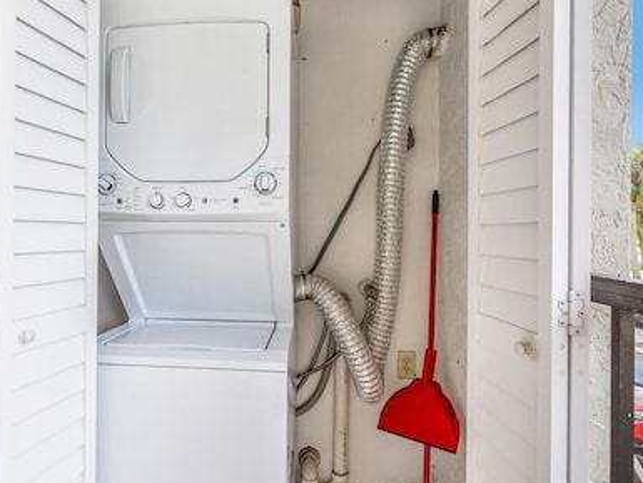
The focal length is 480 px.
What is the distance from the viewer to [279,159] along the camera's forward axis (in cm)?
166

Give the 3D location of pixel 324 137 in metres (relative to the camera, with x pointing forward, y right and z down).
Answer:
(2.39, 0.00, -0.51)

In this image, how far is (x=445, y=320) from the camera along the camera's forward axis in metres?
2.25

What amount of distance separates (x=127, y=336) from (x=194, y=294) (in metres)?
0.31

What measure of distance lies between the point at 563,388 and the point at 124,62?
1.61 meters

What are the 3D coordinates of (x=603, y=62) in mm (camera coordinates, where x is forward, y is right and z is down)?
(1158, 626, -402)

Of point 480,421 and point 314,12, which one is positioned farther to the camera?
point 314,12

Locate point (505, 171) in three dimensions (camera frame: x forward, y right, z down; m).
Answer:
(1.21, 0.44, -0.17)

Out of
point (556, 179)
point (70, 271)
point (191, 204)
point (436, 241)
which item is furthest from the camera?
point (436, 241)

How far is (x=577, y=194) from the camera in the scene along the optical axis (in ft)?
3.31

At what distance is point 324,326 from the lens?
2359 mm

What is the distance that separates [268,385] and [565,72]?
1129 mm

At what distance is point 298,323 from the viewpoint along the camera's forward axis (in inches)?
93.4

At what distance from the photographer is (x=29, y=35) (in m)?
1.12

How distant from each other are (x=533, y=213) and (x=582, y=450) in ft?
1.60

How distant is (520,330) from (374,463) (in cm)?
151

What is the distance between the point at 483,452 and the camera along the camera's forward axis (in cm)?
131

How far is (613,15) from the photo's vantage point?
1155 mm

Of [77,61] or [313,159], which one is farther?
[313,159]

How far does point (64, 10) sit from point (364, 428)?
2.12m

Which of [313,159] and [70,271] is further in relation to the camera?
[313,159]

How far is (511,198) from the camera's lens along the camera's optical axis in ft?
3.89

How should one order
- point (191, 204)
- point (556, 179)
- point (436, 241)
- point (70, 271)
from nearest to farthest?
point (556, 179) → point (70, 271) → point (191, 204) → point (436, 241)
